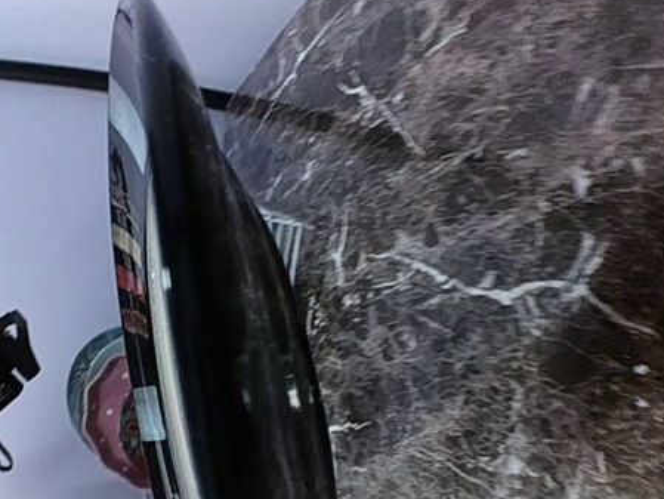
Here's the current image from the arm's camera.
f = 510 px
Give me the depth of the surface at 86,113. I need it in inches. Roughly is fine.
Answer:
~32 in
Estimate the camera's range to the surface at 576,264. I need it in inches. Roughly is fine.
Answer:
~8 in
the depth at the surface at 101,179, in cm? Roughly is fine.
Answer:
~83 cm
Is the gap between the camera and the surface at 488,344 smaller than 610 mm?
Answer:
Yes
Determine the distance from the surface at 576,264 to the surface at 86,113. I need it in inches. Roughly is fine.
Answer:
~34 in
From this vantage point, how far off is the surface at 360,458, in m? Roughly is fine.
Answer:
~0.35 m
